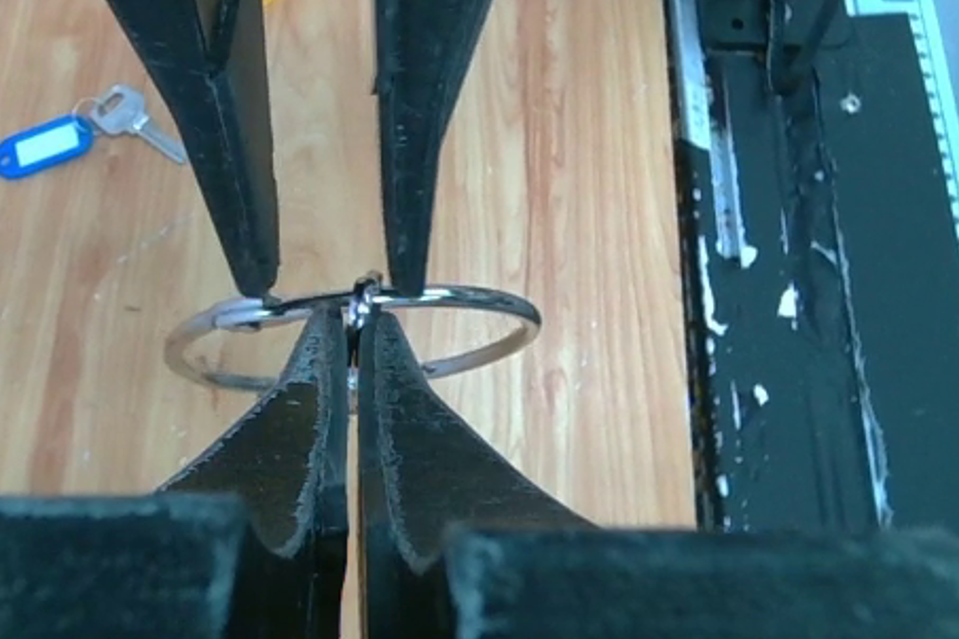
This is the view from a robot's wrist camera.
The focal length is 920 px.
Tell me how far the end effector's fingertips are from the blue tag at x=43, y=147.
It's 12.4in.
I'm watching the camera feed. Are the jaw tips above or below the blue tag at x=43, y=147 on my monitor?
The jaw tips appear below the blue tag at x=43, y=147 in the image.
